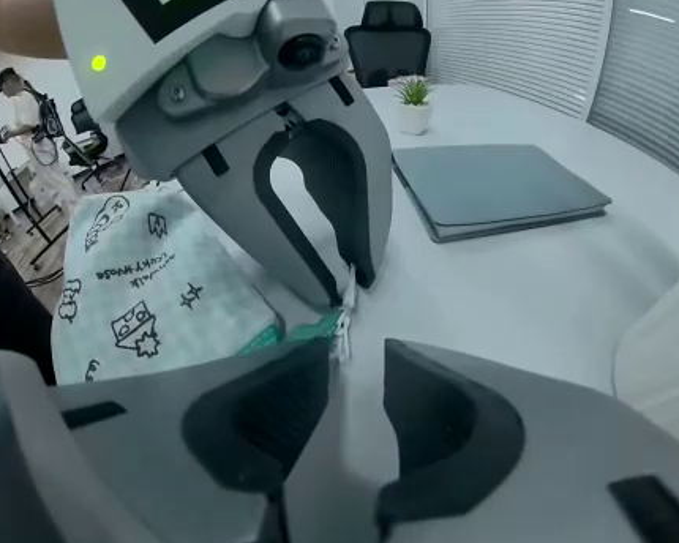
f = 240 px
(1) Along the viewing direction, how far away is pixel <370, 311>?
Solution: around 14.0 centimeters
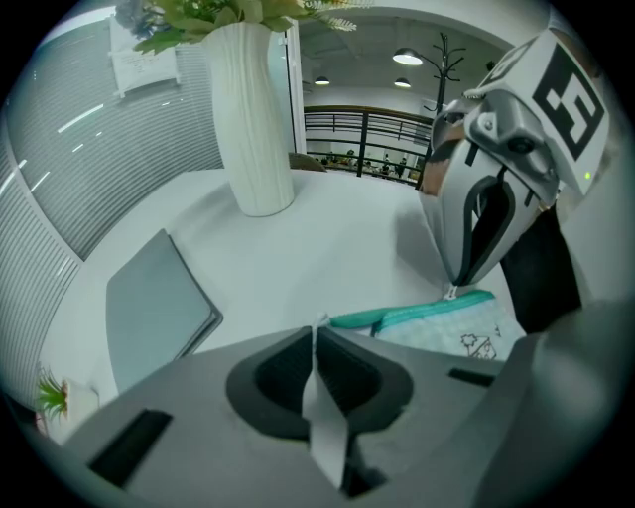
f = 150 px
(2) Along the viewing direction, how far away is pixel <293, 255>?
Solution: around 15.4 centimeters
